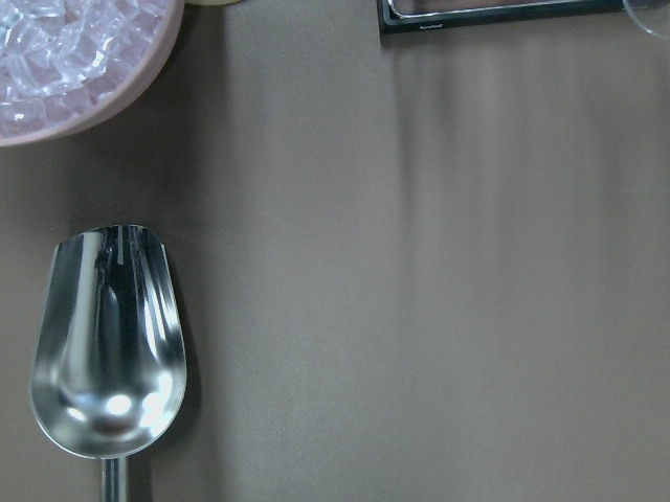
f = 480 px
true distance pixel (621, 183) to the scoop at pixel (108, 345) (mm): 378
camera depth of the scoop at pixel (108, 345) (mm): 315
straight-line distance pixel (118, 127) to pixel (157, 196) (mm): 53
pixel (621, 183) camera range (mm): 357
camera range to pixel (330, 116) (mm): 339
